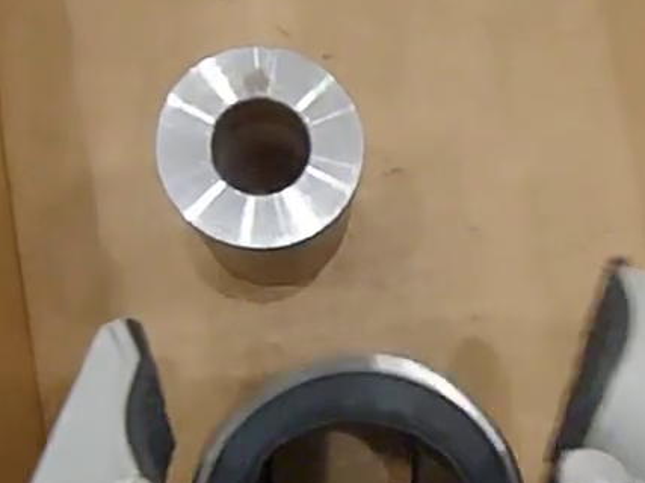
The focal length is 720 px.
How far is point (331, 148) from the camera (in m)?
0.129
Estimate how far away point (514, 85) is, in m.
0.183
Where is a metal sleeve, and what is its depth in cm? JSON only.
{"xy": [262, 159], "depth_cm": 14.1}
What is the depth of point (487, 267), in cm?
18.0
